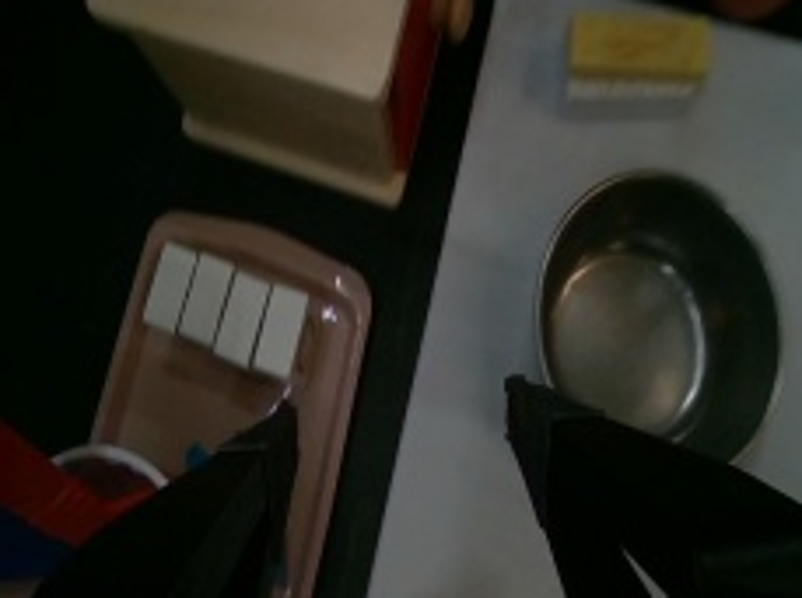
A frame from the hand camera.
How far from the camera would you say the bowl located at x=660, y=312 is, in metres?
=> Its depth is about 0.306 m.
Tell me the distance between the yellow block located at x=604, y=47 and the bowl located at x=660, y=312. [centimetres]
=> I get 11.5 cm.
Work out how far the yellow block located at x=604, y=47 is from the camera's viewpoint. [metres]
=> Looks like 0.302 m.
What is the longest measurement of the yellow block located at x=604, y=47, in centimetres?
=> 7.3 cm end to end.
